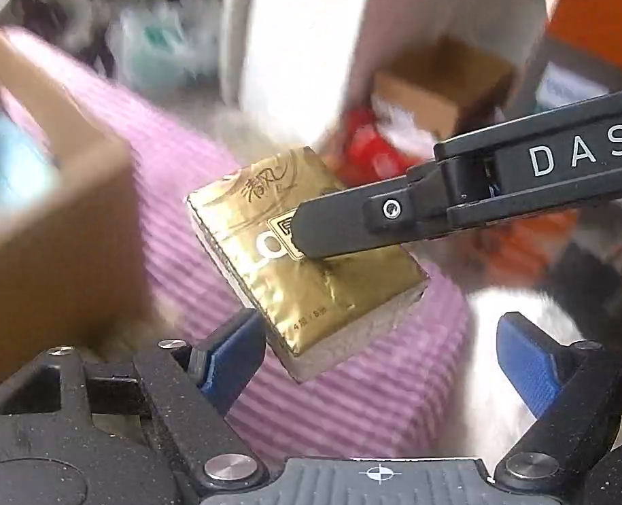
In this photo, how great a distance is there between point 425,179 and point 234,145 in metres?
1.019

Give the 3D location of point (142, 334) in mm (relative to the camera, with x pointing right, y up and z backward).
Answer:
(-86, -42, -250)

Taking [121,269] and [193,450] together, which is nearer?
[193,450]

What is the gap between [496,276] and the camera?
81.4 cm

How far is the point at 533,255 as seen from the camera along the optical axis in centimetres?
76.4

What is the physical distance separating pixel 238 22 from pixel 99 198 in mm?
954

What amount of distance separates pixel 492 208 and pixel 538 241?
712 mm

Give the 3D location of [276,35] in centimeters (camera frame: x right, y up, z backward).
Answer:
(-8.1, 44.7, -99.3)

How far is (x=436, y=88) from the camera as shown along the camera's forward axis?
98.6 cm

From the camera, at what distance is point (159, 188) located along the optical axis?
1.140 ft

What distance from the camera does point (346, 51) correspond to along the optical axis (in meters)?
0.909

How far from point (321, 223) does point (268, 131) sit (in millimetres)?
1047

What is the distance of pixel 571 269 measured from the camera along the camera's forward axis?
728 millimetres

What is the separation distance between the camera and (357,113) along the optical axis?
1024 millimetres

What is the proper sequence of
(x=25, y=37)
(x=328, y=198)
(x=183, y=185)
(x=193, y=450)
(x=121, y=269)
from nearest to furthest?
1. (x=193, y=450)
2. (x=328, y=198)
3. (x=121, y=269)
4. (x=183, y=185)
5. (x=25, y=37)

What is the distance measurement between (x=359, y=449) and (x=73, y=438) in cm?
20.6

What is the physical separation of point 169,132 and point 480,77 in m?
0.849

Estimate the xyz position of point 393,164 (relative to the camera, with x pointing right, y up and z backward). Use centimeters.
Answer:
(15.1, 16.0, -92.0)

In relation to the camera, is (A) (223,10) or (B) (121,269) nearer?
(B) (121,269)

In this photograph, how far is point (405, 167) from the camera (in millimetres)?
924

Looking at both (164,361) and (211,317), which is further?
(211,317)

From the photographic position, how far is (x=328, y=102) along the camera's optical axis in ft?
3.298

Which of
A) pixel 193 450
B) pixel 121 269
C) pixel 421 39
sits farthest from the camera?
pixel 421 39
